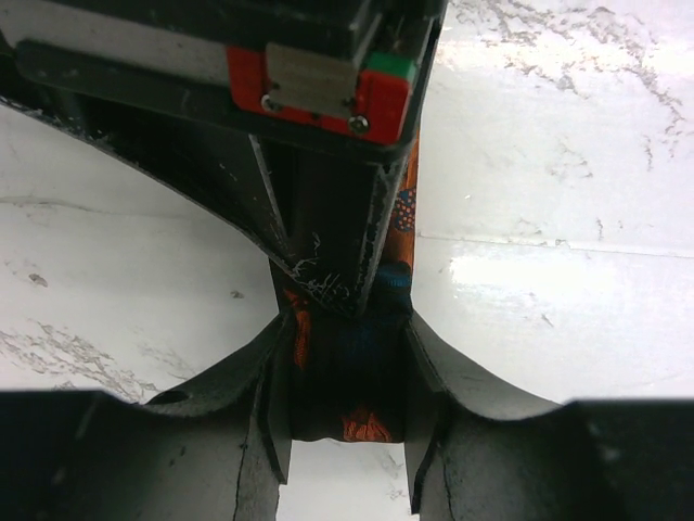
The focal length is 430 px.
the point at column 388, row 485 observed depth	17.5 cm
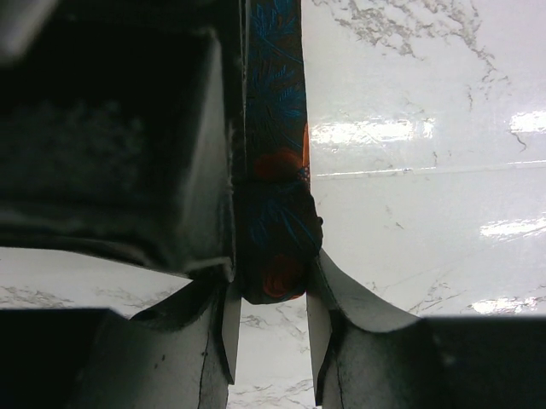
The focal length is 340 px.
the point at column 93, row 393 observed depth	3.1 cm
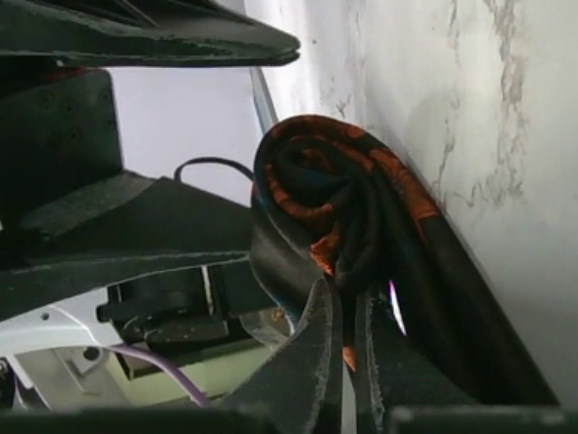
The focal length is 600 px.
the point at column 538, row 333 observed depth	9.4 cm
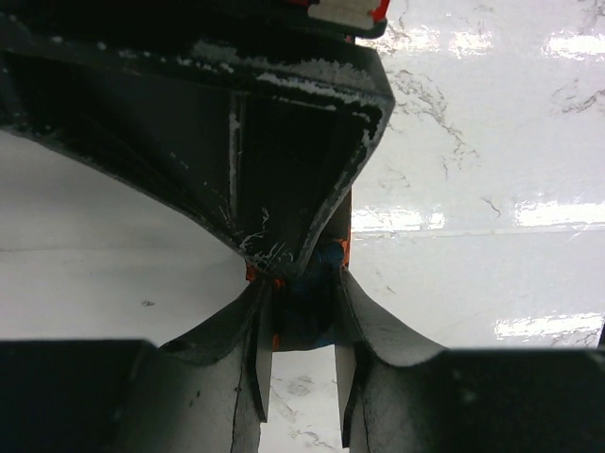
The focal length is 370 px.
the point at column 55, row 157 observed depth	14.1 cm
